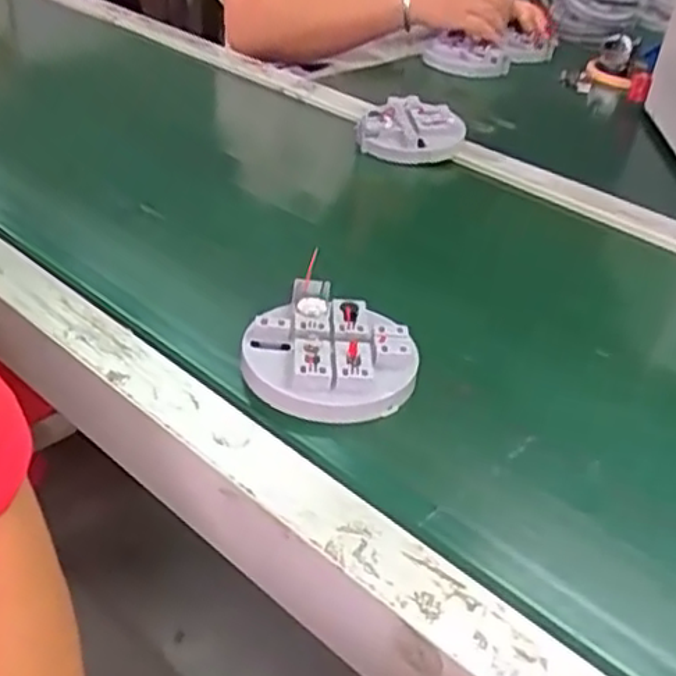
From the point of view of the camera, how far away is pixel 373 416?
0.465 meters

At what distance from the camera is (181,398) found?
1.500 ft

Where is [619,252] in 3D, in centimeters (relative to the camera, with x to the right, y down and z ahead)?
(25.0, -7.6, 73.6)

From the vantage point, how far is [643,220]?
719mm

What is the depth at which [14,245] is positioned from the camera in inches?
23.06

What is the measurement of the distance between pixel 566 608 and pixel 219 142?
91.5 cm

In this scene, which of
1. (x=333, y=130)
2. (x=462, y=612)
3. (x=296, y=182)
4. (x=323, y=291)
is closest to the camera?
(x=462, y=612)

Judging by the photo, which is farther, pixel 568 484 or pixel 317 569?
pixel 568 484

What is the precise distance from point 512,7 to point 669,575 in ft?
3.220

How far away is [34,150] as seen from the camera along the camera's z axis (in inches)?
54.81

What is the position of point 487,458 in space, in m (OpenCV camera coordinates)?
(0.081, 0.065, 0.447)

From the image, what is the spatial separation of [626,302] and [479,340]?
200 mm

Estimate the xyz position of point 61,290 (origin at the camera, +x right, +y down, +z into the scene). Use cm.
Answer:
(-18.3, -3.2, 54.2)

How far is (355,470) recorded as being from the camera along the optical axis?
1.419 feet

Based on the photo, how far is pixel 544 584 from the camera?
1.249 feet

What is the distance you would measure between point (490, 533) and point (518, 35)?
37.91 inches

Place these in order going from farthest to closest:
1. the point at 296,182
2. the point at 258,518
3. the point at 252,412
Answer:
1. the point at 296,182
2. the point at 252,412
3. the point at 258,518

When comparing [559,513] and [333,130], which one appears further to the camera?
[333,130]

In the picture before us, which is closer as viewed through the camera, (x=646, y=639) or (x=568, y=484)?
(x=646, y=639)

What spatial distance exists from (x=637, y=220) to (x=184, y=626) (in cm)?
86.5

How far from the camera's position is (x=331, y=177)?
0.934 m

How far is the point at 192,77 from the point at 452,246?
1.605 feet

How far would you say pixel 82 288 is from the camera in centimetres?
55.3
